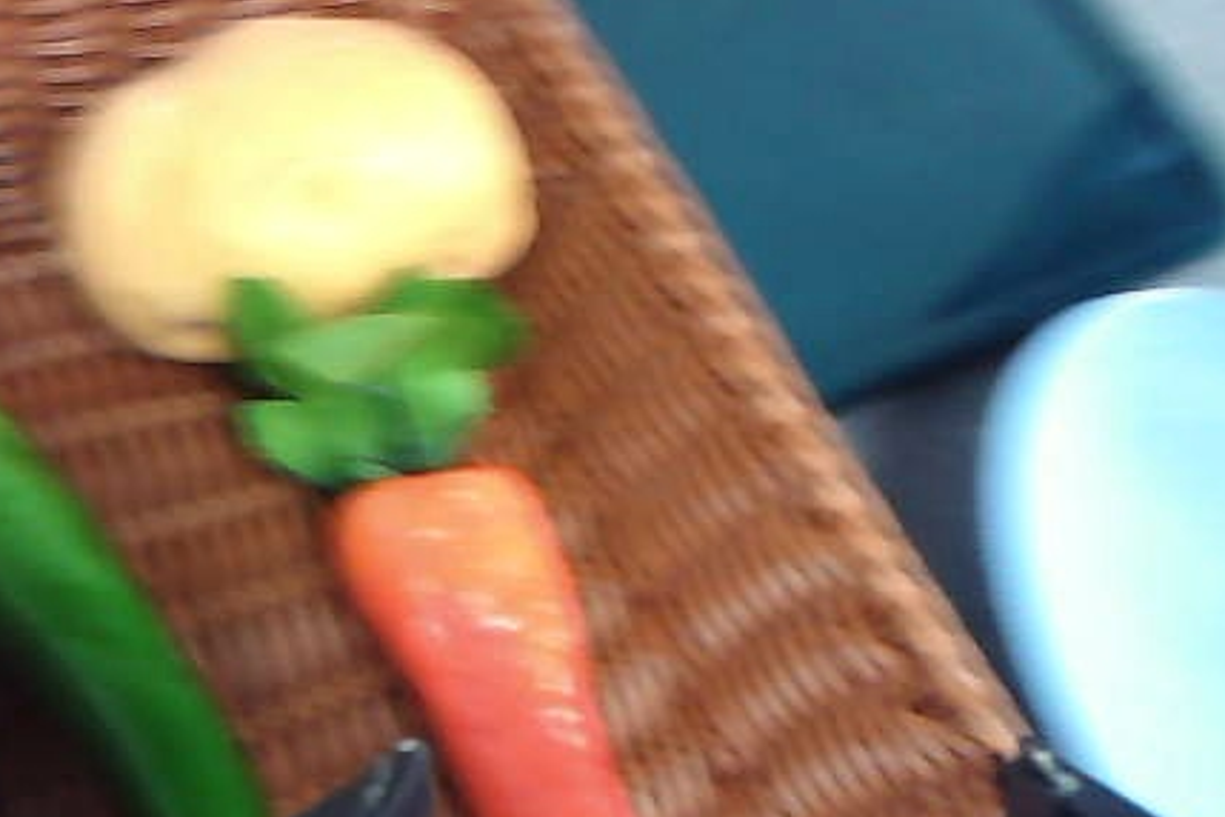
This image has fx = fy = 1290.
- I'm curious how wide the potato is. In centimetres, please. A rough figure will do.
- 6 cm
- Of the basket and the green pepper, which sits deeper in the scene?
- The basket
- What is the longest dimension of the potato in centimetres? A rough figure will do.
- 9 cm
